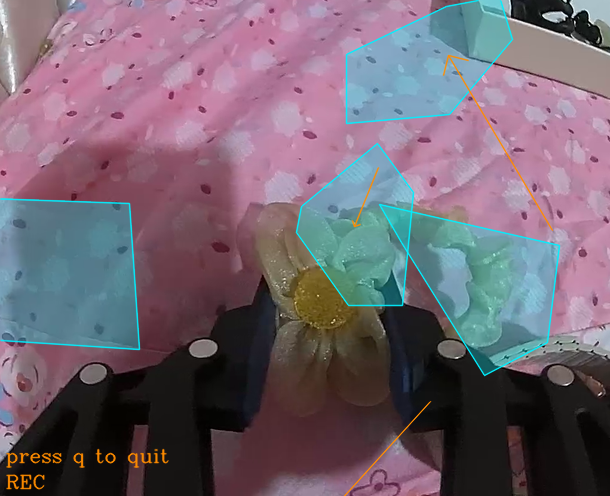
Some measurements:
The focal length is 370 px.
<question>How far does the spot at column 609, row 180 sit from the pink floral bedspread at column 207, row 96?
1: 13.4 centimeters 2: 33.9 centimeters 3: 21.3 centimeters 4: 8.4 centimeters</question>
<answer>3: 21.3 centimeters</answer>
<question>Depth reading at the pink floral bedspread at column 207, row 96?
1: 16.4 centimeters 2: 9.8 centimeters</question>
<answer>1: 16.4 centimeters</answer>
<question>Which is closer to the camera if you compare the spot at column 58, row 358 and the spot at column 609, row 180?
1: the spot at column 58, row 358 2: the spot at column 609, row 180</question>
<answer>1: the spot at column 58, row 358</answer>
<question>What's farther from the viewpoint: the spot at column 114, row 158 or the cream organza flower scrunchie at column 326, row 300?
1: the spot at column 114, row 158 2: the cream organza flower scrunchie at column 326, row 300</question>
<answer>1: the spot at column 114, row 158</answer>
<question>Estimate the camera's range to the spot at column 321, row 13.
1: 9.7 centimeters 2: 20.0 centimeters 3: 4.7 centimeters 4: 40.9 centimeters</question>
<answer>2: 20.0 centimeters</answer>
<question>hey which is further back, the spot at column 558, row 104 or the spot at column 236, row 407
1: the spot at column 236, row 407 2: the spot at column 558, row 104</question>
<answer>2: the spot at column 558, row 104</answer>
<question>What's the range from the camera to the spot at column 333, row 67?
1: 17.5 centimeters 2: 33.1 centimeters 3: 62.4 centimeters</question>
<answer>1: 17.5 centimeters</answer>
